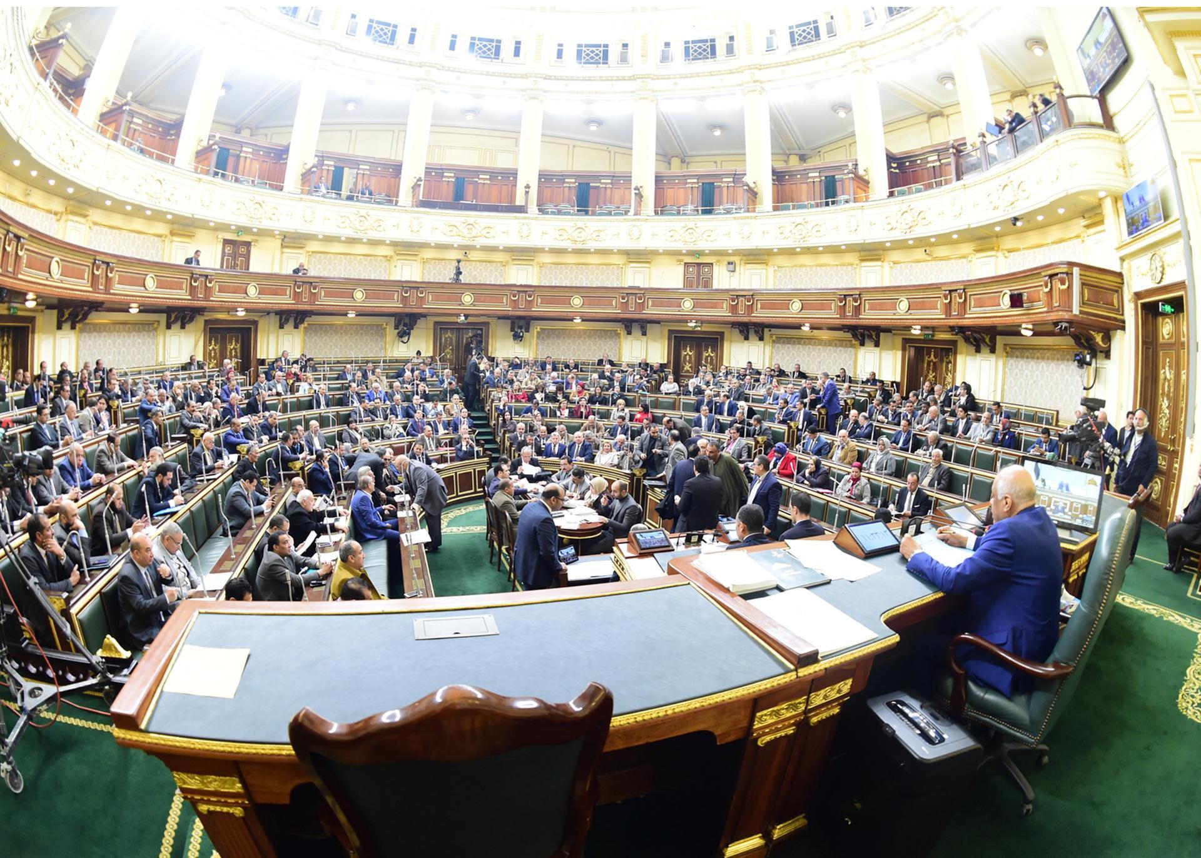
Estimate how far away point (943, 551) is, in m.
2.996
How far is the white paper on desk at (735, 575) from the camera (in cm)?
253.9
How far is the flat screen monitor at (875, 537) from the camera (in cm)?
305.3
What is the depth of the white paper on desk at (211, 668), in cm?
165.1
